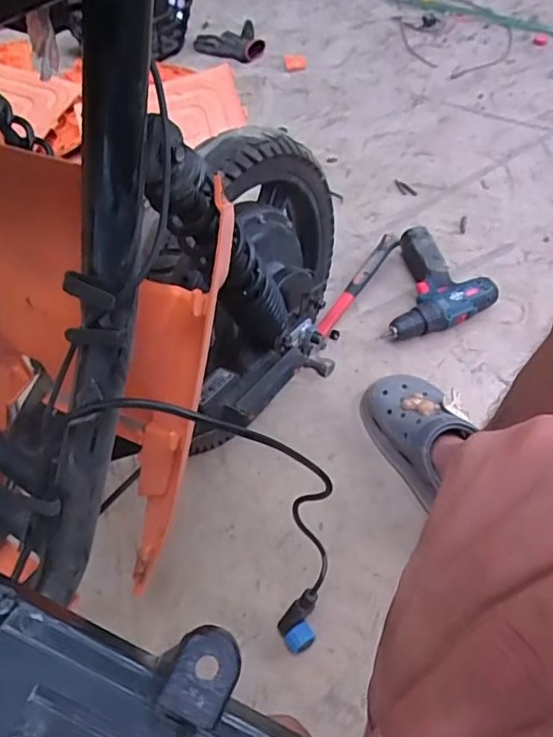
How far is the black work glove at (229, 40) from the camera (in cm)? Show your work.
Endpoints: (194, 50), (254, 31)
Actual size ≈ 17.0 cm
Apparent size = √((254 - 194)² + (50 - 31)²) = 63 px
Focal length ≈ 560 px
Depth = focal length × actual size / apparent size = 560 × 17.0 / 63 = 151.1 cm
